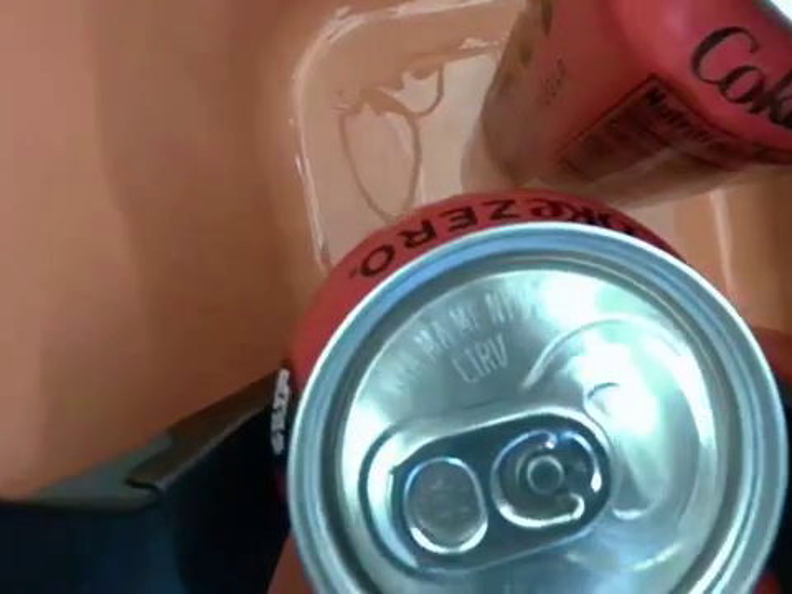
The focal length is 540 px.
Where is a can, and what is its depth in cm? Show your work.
Position in the image: (540, 451)
Opposite edges: (302, 392), (776, 392)
Span in pixels = 776 - 302 = 474 px
Actual span ≈ 6.1 cm
Distance = focal length * actual span / span in pixels = 540 * 6.1 / 474 = 6.9 cm
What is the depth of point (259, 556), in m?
0.082
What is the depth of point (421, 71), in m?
0.169
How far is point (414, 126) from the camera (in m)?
0.170
